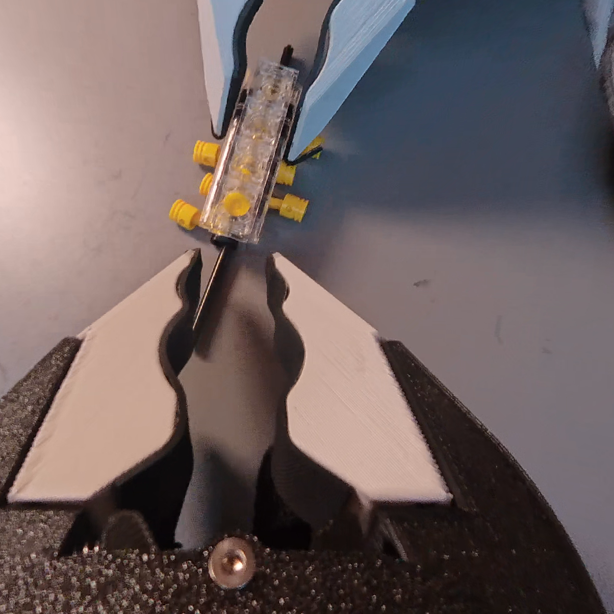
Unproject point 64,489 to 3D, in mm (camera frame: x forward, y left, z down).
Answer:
(59, 38, 29)

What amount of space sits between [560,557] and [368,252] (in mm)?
127

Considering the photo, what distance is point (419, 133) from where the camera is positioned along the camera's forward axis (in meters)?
0.197

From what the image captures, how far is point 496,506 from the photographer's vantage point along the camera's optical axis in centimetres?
6.9

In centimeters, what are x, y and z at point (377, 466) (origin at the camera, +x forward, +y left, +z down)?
(7.1, -1.1, 2.7)

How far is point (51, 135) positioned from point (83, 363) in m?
0.147

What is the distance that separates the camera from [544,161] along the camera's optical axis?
0.200 metres

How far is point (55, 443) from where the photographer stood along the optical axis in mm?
65

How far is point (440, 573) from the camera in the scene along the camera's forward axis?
0.059 metres

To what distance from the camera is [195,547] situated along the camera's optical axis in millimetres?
137

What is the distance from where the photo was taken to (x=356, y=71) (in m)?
0.149

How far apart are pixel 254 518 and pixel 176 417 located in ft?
0.284

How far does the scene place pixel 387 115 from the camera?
197mm

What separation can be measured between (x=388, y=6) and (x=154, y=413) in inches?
5.56

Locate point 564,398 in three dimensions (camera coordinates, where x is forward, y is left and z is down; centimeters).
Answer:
(17.0, -9.2, 3.4)

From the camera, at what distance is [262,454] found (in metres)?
0.149
